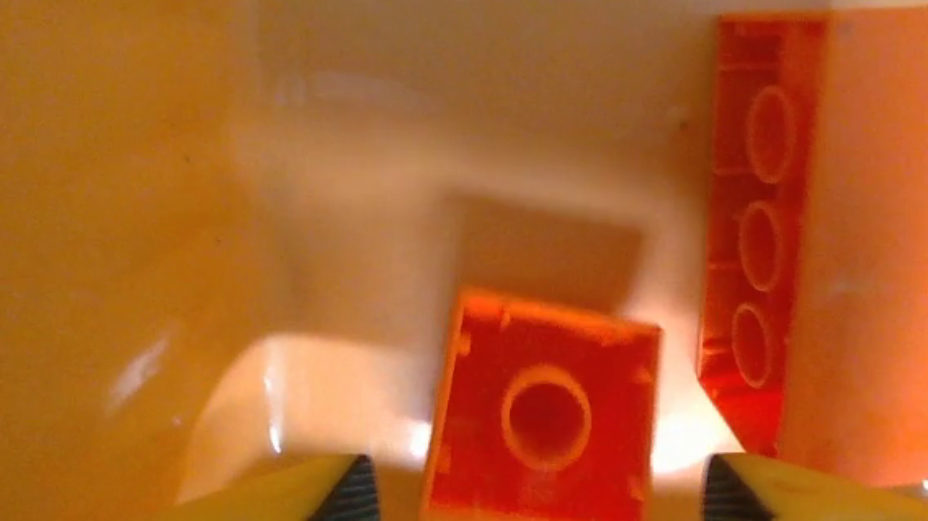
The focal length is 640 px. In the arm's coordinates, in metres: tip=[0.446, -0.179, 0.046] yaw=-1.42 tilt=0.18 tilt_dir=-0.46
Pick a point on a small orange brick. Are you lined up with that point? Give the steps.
Small orange brick: pixel (544, 422)
Where the gripper would land: (540, 483)
Gap right in the picture ≈ 0.002 m
Gap up in the picture ≈ 0.006 m
Picture right, in the arm's axes = (cos(yaw), sin(yaw)) = (cos(-1.42), sin(-1.42)) = (0.150, -0.989)
Picture up, in the arm's axes = (-sin(yaw), cos(yaw)) = (0.989, 0.150)
Move = gap right × picture right + gap up × picture up = 0.002 × (0.150, -0.989) + 0.006 × (0.989, 0.150) = (0.006, -0.001) m
New position = tip + move = (0.446, -0.179) + (0.006, -0.001) = (0.452, -0.180) m
Length of the move = √(0.006² + (-0.001)²) = 0.006 m
Lined up (within 0.02 m)? 0.006 < 0.02, so yes
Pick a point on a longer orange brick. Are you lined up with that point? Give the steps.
Longer orange brick: pixel (850, 291)
Where the gripper would land: (540, 483)
Gap right in the picture ≈ 0.037 m
Gap up in the picture ≈ 0.032 m
Picture right, in the arm's axes = (cos(yaw), sin(yaw)) = (cos(-1.42), sin(-1.42)) = (0.150, -0.989)
Picture up, in the arm's axes = (-sin(yaw), cos(yaw)) = (0.989, 0.150)
Move = gap right × picture right + gap up × picture up = 0.037 × (0.150, -0.989) + 0.032 × (0.989, 0.150) = (0.037, -0.032) m
New position = tip + move = (0.446, -0.179) + (0.037, -0.032) = (0.483, -0.211) m
Length of the move = √(0.037² + (-0.032)²) = 0.049 m
Lined up (within 0.02 m)? 0.049 ≥ 0.02, so no
